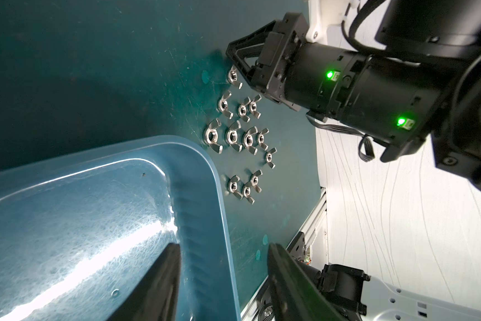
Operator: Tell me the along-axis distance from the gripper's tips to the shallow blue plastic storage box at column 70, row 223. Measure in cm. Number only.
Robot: 3.6
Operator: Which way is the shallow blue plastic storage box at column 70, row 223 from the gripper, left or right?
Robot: left
